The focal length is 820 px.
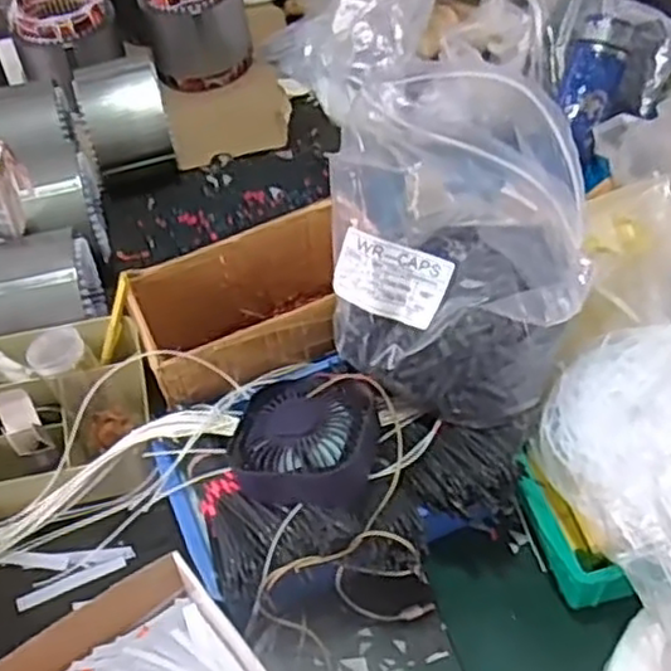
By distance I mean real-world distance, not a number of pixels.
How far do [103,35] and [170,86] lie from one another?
12.7cm

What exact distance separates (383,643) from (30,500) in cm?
39.2

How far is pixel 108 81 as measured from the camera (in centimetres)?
114.0

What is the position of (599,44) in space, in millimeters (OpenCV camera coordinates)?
(300, -328, 985)

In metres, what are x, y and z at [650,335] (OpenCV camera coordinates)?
(0.276, 0.002, 0.737)

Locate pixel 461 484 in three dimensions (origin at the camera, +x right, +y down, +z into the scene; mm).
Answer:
(106, 126, 690)

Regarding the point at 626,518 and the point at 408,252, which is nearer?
the point at 626,518

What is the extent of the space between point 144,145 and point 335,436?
627 mm

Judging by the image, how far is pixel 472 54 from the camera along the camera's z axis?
118.7 centimetres

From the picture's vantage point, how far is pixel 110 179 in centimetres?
120.5

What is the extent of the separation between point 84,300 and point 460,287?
42.3 cm

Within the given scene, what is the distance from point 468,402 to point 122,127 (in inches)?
26.13

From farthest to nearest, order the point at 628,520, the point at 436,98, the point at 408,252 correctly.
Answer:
the point at 436,98 → the point at 408,252 → the point at 628,520

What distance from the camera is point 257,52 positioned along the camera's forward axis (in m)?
1.41

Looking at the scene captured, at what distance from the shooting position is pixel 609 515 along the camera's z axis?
64.0 centimetres

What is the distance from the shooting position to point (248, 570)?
679 mm

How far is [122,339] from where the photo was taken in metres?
0.88

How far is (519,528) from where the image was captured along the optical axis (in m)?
0.79

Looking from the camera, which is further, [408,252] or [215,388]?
[215,388]

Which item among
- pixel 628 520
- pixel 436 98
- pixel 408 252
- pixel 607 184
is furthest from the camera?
pixel 436 98

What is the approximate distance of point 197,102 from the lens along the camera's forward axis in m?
1.36

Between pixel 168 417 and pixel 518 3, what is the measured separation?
813 millimetres

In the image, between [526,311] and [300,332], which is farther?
[300,332]
